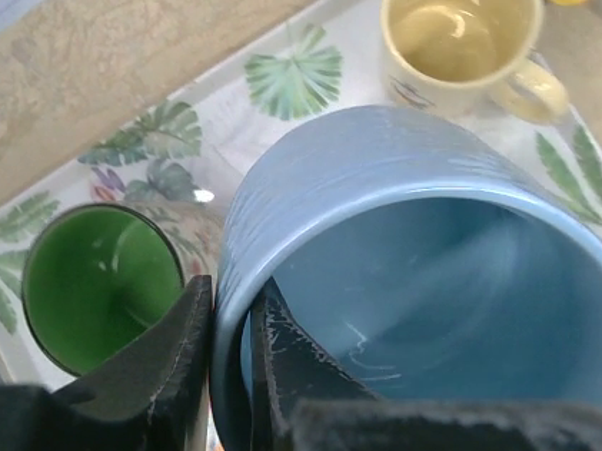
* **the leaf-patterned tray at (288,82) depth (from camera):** 395 mm
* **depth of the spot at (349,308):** 204 mm
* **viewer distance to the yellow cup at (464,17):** 354 mm
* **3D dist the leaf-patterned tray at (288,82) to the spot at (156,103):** 104 mm
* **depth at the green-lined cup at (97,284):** 379 mm
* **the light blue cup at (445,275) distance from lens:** 200 mm
